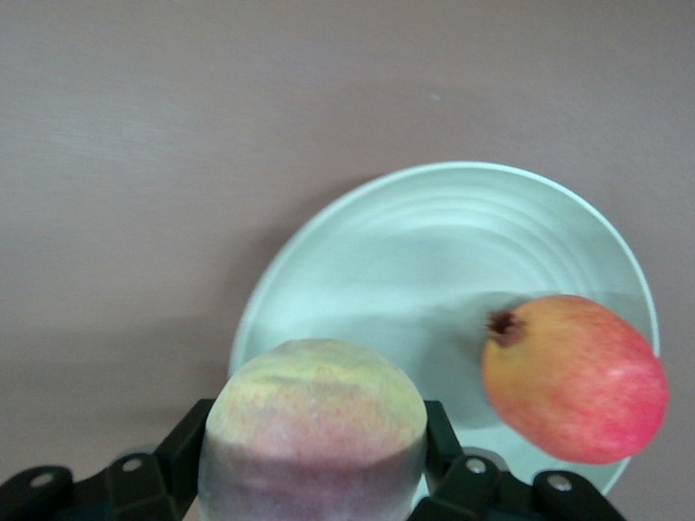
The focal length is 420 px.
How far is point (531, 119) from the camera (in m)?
0.23
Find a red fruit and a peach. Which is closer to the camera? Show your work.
Red fruit: pixel (576, 380), depth ~ 17.6 cm
Peach: pixel (315, 431), depth ~ 12.4 cm
Comparison: 12.4 < 17.6
Answer: peach
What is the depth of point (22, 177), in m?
0.20
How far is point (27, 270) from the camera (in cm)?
20.7
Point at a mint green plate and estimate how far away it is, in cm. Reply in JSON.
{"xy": [399, 270], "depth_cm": 22.5}
